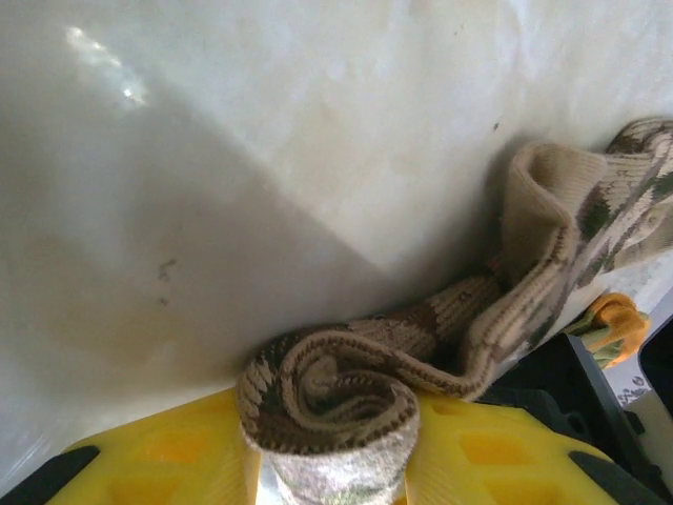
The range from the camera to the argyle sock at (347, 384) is eight centimetres.
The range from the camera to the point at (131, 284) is six centimetres.
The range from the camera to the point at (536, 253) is ten centimetres.
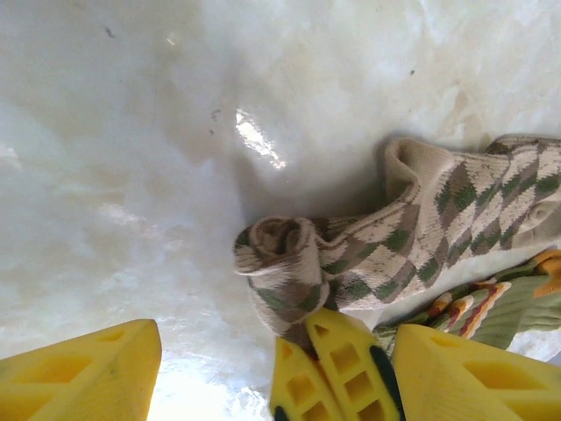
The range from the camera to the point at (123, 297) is thirteen centimetres.
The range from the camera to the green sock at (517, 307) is thirty-one centimetres.
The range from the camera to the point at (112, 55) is nine centimetres.
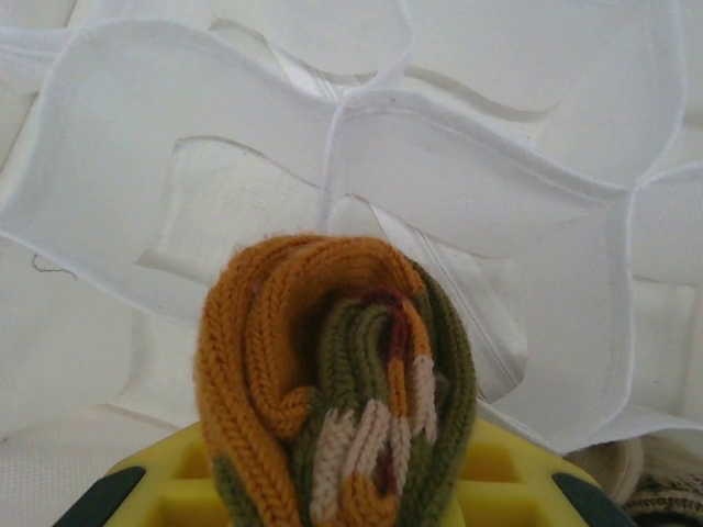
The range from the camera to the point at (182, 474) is six centimetres.
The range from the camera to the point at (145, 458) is seven centimetres.
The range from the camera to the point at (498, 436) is seven centimetres.
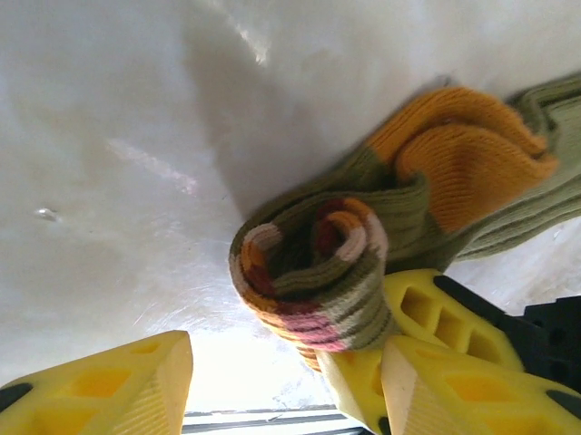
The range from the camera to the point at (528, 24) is ten centimetres.
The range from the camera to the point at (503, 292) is twenty-five centimetres.
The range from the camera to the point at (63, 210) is eight centimetres.
